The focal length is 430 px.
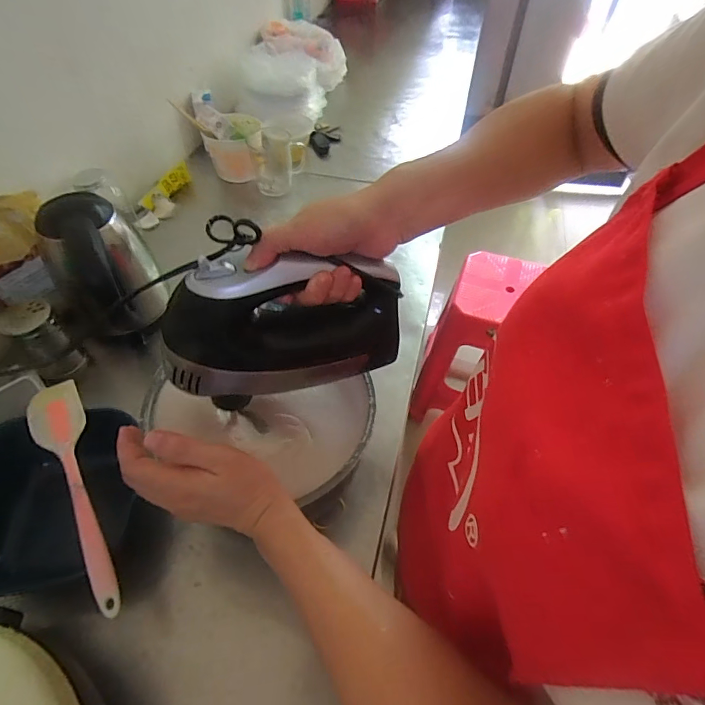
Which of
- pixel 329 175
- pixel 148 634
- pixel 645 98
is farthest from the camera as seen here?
pixel 329 175

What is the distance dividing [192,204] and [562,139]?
72.7 cm

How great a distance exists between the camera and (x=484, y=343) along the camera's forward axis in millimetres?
1158

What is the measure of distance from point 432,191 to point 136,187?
881 millimetres

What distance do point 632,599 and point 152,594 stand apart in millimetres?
478

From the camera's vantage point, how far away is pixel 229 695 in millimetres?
397

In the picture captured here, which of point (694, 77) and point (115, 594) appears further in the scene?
point (115, 594)

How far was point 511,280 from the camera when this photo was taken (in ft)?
3.920

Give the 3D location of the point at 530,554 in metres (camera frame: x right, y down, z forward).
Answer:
(0.073, 0.084, 0.177)

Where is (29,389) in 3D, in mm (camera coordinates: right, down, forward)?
(-396, 46, 524)

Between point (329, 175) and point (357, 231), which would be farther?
point (329, 175)

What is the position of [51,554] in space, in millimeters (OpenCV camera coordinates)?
(-335, 224, 475)

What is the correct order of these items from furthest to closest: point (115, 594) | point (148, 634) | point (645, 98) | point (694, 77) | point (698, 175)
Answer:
point (148, 634) → point (115, 594) → point (645, 98) → point (694, 77) → point (698, 175)

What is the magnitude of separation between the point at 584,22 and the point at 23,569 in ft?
9.229

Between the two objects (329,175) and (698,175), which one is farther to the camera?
(329,175)

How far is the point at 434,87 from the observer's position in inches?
66.67

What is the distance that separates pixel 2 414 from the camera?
1.636ft

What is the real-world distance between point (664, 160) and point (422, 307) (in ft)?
1.657

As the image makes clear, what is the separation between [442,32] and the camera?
1585 millimetres

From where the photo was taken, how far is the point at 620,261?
196 millimetres

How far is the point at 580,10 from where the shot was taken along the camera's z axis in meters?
1.967

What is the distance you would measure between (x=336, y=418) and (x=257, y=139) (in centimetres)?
66.5

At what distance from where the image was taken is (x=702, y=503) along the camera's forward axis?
137 millimetres
